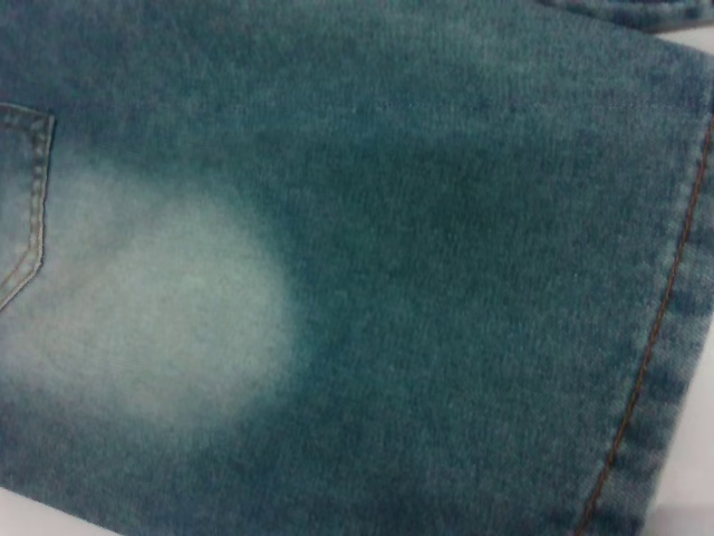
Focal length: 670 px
> What's the distance to the surface at x=52, y=344 from the camera position, in cm? Number only.
25.9
> How far off is the surface at x=135, y=228 from whoever took this picture, in cm? Number only.
25.7
> What's the distance to the surface at x=283, y=229 from the camera position, in cm? Number only.
23.7
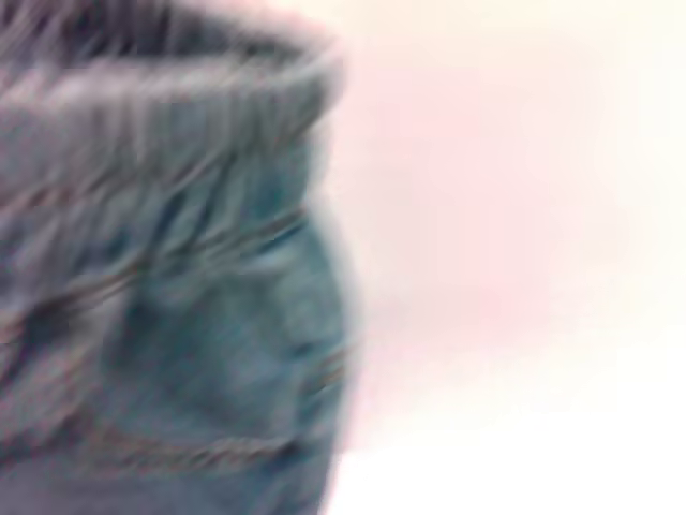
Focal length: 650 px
> What's the distance to the surface at x=494, y=229 from the camera position, in cm? Number only.
30.4
> How far off is the surface at x=515, y=108 from whoever took this picture, in cm? Number only.
27.6
> What's the distance to the surface at x=396, y=70 from the camera position, in cm? Number only.
28.2
